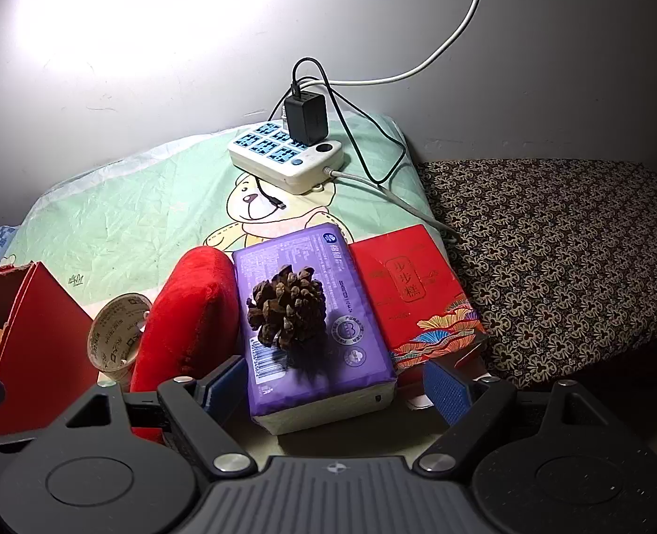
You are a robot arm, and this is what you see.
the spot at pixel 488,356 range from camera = 38.9 cm
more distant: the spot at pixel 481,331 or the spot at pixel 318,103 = the spot at pixel 318,103
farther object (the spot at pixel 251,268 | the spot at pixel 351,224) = the spot at pixel 351,224
